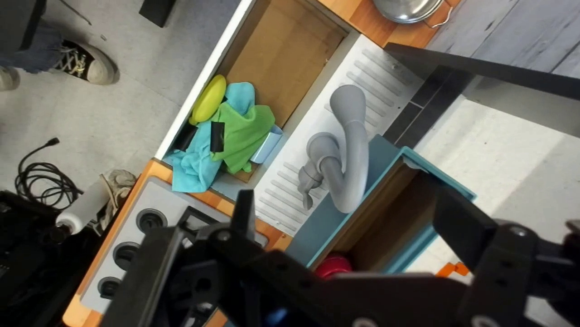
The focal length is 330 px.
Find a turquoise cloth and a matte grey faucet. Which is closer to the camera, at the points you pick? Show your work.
Turquoise cloth: at (240, 92), depth ~ 55.7 cm
Matte grey faucet: at (323, 167), depth ~ 43.8 cm
Depths: 43.8 < 55.7
Closer: matte grey faucet
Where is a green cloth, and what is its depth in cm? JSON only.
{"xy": [246, 130], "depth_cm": 49.8}
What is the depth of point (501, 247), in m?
0.10
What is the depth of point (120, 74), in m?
1.05
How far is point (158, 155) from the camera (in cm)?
53.7
